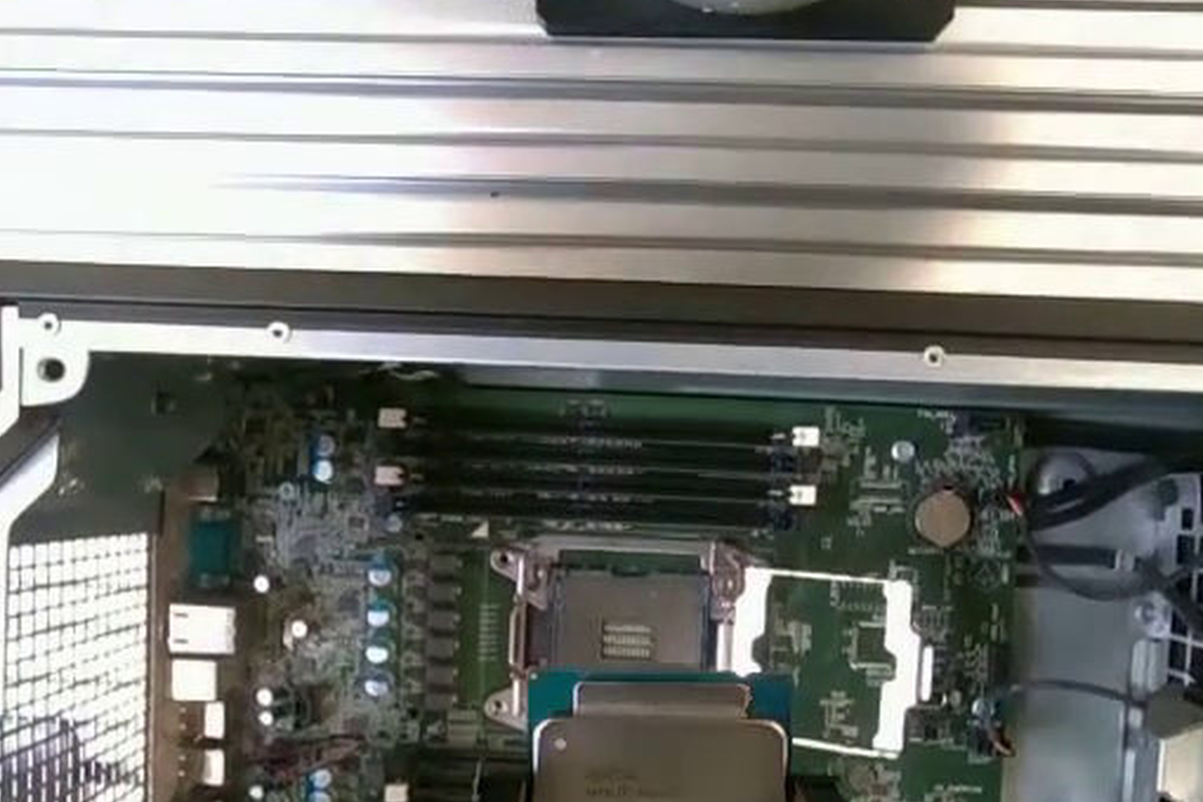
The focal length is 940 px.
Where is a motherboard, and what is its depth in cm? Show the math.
Pixel: (425, 541)
Opposite edges: (241, 630), (1008, 630)
Size in the image = 1008 - 241 = 767 px
True size ≈ 28.5 cm
Distance from the camera = focal length × true size / size in the image = 940 × 28.5 / 767 = 34.9 cm
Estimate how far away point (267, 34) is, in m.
0.191
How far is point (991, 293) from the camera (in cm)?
19.4
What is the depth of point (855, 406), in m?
0.346
